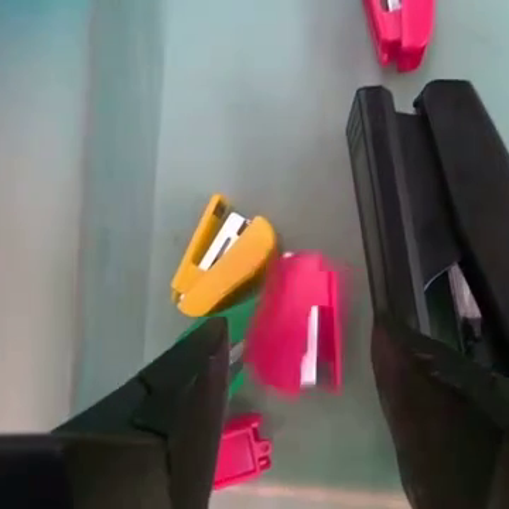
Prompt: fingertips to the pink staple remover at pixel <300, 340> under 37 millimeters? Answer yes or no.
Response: Yes.

